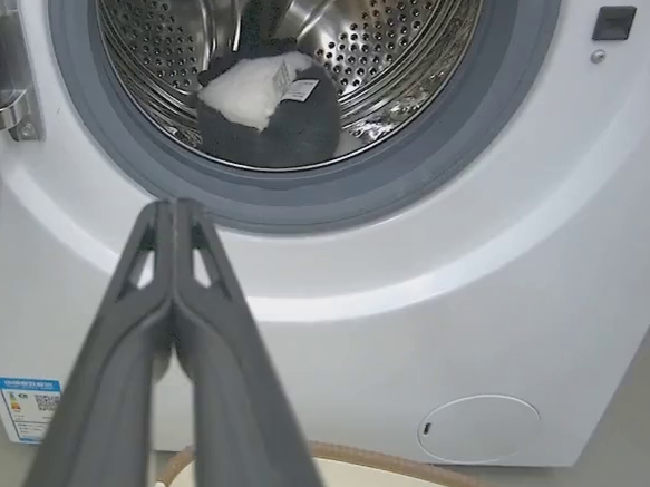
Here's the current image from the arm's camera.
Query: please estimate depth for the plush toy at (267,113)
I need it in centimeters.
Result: The camera is 50.0 centimeters from the plush toy at (267,113).
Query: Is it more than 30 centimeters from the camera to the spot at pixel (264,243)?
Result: yes
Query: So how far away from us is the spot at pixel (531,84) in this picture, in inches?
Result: The depth is 16.2 inches.
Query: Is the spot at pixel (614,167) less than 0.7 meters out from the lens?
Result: yes
